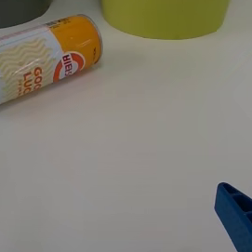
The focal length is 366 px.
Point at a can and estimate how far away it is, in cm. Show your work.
Location: (28, 62)
Edges: (17, 32), (38, 90)
Size in pixels = √((38 − 17)² + (90 − 32)²) = 62 px
Physical size ≈ 5.4 cm
Depth = focal length × physical size ÷ size in pixels = 366 × 5.4 ÷ 62 = 31.9 cm
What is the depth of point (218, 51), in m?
0.397
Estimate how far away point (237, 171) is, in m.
0.251
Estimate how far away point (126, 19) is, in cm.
43.2
